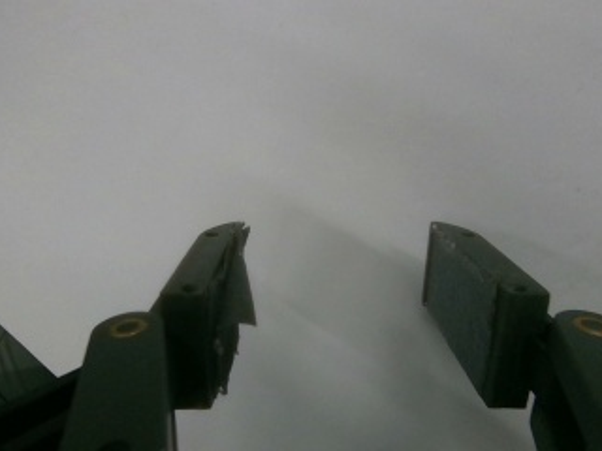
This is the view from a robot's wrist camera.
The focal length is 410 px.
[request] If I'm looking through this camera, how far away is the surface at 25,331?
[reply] 166 mm.
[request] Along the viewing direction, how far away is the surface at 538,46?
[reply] 133 mm.
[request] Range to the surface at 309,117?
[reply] 146 mm.
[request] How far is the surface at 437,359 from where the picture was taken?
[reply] 123 mm.
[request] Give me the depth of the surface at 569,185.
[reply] 122 mm.
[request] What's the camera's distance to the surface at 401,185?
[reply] 134 mm.
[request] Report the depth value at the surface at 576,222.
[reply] 120 mm.
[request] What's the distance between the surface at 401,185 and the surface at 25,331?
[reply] 160 mm.
